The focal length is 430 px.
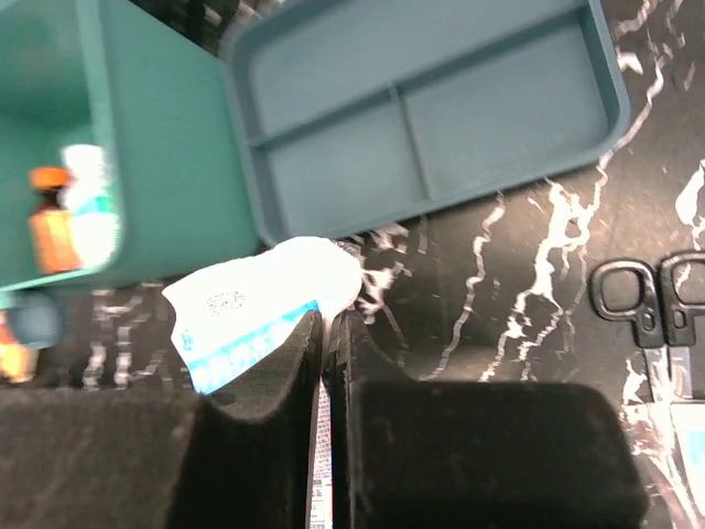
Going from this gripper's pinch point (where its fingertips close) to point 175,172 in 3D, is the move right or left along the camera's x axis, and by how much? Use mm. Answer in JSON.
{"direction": "left", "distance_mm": 89}

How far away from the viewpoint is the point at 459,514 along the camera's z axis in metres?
0.03

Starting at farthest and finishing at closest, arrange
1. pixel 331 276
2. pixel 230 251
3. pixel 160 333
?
pixel 160 333
pixel 230 251
pixel 331 276

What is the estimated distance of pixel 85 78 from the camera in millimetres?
311

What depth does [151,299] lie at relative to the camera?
0.36 m

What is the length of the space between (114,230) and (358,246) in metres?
0.14

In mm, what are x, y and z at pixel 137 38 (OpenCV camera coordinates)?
(-114, -122, 226)

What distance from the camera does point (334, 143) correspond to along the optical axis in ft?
0.94

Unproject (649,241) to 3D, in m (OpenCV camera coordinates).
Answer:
(0.154, -0.014, 0.222)

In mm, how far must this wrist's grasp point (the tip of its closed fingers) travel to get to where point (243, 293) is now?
31

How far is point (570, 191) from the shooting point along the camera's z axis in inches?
9.29

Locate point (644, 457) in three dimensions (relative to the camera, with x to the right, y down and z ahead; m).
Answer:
(0.020, 0.013, 0.030)

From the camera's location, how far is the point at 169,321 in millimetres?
354

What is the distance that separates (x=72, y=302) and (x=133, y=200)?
0.841 ft

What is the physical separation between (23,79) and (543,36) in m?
0.34

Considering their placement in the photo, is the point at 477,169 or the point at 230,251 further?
the point at 230,251

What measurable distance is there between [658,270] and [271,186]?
0.23 metres

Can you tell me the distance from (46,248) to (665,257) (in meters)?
0.43

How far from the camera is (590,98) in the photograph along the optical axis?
22.9 centimetres

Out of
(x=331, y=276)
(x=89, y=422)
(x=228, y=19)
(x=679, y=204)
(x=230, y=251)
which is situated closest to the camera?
(x=89, y=422)

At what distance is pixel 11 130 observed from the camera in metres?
0.35

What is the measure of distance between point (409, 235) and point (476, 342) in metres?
0.08

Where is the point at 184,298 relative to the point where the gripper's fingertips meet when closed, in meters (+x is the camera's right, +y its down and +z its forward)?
(-0.052, -0.006, 0.004)

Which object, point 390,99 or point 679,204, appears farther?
point 390,99

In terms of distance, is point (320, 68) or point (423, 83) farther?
point (320, 68)

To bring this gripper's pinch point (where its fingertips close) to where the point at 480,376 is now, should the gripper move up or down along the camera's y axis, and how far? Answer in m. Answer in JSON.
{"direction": "down", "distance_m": 0.048}

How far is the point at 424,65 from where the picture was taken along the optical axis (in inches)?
10.36
